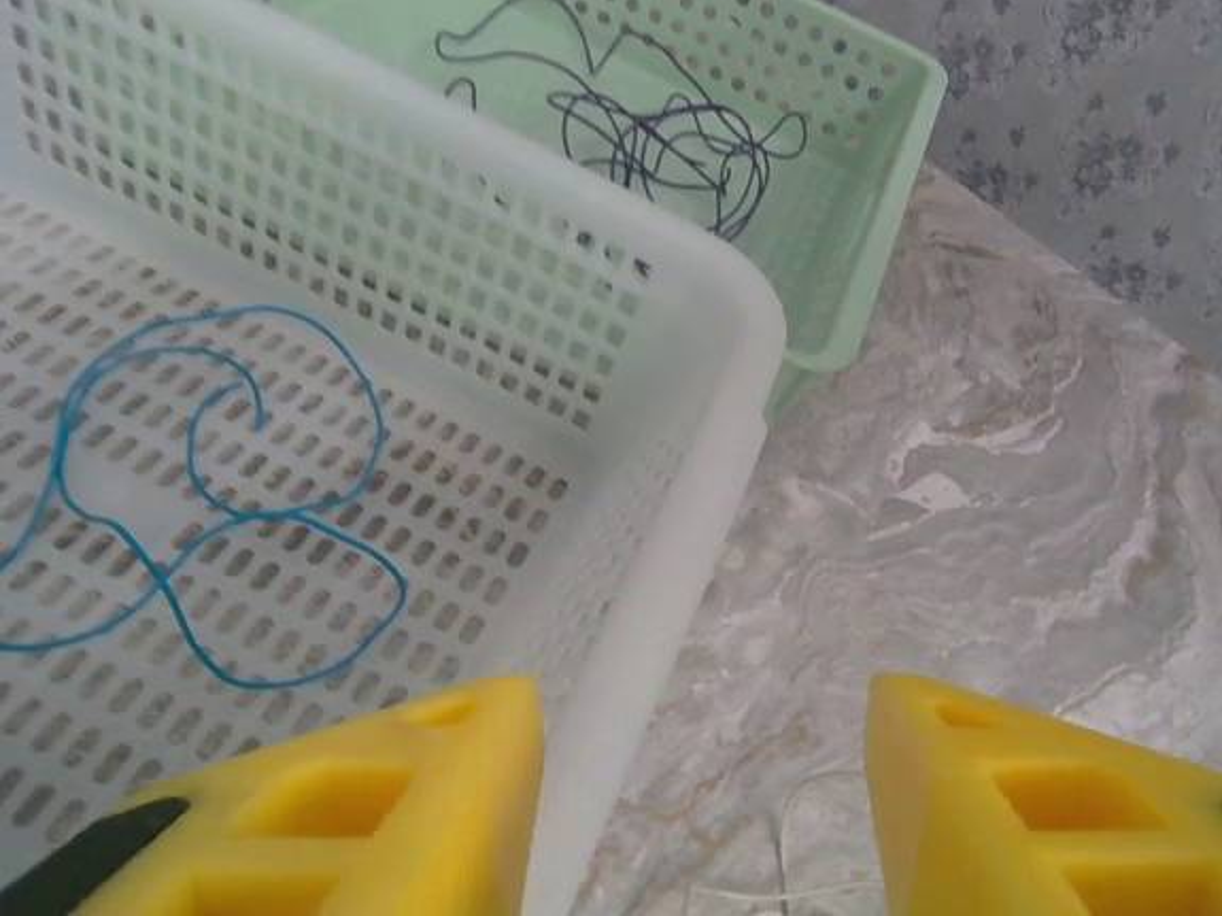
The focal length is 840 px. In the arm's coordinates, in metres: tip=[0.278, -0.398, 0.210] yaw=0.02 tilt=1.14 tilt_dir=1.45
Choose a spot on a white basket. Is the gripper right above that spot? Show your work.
White basket: pixel (702, 449)
Going straight down, the gripper lands at: (575, 865)
Error right in the picture ≈ 0.025 m
Error up in the picture ≈ 0.102 m
Picture right, in the arm's axes = (cos(yaw), sin(yaw)) = (cos(0.02), sin(0.02)) = (1.000, 0.020)
Picture up, in the arm's axes = (-sin(yaw), cos(yaw)) = (-0.020, 1.000)
Move = error right · picture right + error up · picture up = 0.025 · (1.000, 0.020) + 0.102 · (-0.020, 1.000) = (0.023, 0.102) m
Goal = tip + move = (0.278, -0.398) + (0.023, 0.102) = (0.301, -0.296) m
Length of the move = √(0.023² + 0.102²) = 0.105 m
Lined up (within 0.02 m)? 0.105 ≥ 0.02, so no
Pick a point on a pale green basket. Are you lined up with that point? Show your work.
Pale green basket: pixel (893, 88)
Going straight down, the gripper lands at: (575, 865)
Error right in the picture ≈ 0.143 m
Error up in the picture ≈ 0.387 m
Picture right, in the arm's axes = (cos(yaw), sin(yaw)) = (cos(0.02), sin(0.02)) = (1.000, 0.020)
Picture up, in the arm's axes = (-sin(yaw), cos(yaw)) = (-0.020, 1.000)
Move = error right · picture right + error up · picture up = 0.143 · (1.000, 0.020) + 0.387 · (-0.020, 1.000) = (0.135, 0.390) m
Goal = tip + move = (0.278, -0.398) + (0.135, 0.390) = (0.413, -0.008) m
Length of the move = √(0.135² + 0.390²) = 0.413 m
Lined up (within 0.02 m)? 0.413 ≥ 0.02, so no
